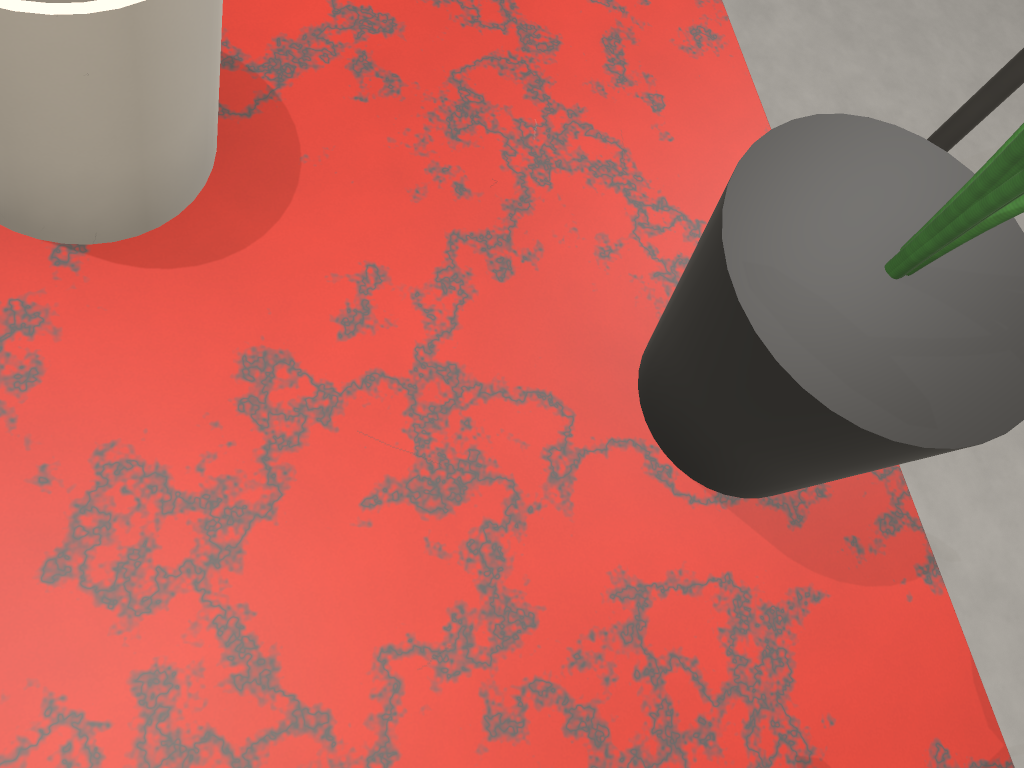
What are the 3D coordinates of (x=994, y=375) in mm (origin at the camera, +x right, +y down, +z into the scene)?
(118, -2, 246)

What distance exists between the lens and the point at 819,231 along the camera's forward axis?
0.817 feet

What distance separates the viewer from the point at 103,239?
0.932ft

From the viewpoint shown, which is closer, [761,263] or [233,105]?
[761,263]

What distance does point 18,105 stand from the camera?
9.03 inches

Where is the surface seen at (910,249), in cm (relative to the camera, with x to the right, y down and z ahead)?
(9.5, -3.2, 24.1)

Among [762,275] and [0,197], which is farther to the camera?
[0,197]

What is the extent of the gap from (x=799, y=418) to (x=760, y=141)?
71 mm

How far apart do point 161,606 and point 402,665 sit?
6.2 cm

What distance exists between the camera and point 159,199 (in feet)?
0.921

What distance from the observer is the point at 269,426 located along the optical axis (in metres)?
0.278

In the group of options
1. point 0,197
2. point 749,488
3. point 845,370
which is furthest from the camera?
point 749,488

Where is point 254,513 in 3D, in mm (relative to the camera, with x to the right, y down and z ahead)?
(-68, 34, 268)

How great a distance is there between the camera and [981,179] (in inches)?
8.48

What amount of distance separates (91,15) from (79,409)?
0.341 ft

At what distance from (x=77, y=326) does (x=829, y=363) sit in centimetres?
19.6

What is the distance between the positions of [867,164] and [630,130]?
0.371 ft

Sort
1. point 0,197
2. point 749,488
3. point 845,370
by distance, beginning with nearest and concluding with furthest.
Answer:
point 845,370 < point 0,197 < point 749,488

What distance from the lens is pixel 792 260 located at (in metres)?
0.243

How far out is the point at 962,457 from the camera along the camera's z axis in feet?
3.921

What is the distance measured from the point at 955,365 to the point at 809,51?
1.283 meters

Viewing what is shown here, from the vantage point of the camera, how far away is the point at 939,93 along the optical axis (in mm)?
1446

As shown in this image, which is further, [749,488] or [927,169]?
[749,488]
